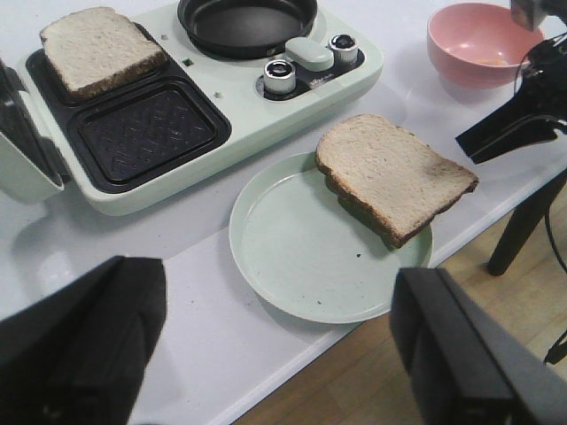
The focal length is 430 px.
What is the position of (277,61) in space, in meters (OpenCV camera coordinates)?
(-0.007, -0.136, 0.451)

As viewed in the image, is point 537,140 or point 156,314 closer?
point 156,314

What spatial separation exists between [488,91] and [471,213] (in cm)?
19.3

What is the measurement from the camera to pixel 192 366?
0.345 meters

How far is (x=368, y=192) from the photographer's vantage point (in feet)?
1.310

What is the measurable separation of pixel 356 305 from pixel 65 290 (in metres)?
0.306

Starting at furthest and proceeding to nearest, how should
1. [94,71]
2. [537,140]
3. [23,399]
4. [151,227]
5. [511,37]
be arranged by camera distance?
[511,37] → [94,71] → [151,227] → [537,140] → [23,399]

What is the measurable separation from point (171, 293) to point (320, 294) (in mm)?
130

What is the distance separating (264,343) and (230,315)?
37 mm

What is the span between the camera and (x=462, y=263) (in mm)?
1273

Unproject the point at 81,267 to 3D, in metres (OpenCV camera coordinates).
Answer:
(-0.184, 0.068, 0.397)

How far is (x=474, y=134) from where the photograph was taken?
0.377 metres

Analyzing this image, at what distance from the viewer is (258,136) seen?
429 millimetres

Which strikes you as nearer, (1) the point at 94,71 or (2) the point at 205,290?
(2) the point at 205,290

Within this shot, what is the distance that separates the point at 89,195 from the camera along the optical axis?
0.374m

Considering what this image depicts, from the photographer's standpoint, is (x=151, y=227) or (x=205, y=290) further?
(x=151, y=227)

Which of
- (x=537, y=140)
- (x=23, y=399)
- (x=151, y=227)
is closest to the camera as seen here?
(x=23, y=399)

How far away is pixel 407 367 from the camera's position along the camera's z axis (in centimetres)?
10.0

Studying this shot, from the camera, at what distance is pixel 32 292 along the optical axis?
38.4 centimetres

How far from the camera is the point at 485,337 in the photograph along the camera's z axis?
0.269 feet

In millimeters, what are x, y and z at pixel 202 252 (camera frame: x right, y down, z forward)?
(-76, 56, 404)

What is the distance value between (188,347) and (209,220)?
0.399ft

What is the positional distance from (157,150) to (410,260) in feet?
0.840
